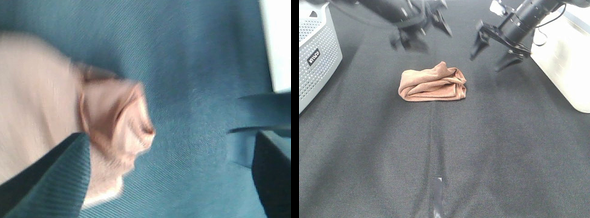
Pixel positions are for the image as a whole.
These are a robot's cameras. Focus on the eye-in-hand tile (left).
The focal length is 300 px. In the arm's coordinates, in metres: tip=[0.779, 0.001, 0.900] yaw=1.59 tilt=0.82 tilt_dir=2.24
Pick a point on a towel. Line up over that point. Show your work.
Towel: pixel (40, 106)
Where the gripper would land: (37, 126)
Gap right in the picture ~ 0.001 m
Gap up in the picture ~ 0.016 m
Picture right, in the arm's axes = (cos(yaw), sin(yaw)) = (cos(1.59), sin(1.59)) = (-0.019, 1.000)
Picture up, in the arm's axes = (-sin(yaw), cos(yaw)) = (-1.000, -0.019)
Move = gap right * picture right + gap up * picture up = 0.001 * (-0.019, 1.000) + 0.016 * (-1.000, -0.019) = (-0.016, 0.001) m
New position = tip + move = (0.779, 0.001) + (-0.016, 0.001) = (0.763, 0.002) m
Distance to move = sqrt((-0.016)**2 + 0.001**2) = 0.016 m
Lined up to begin with (within 0.02 m)? 0.016 < 0.02, so yes
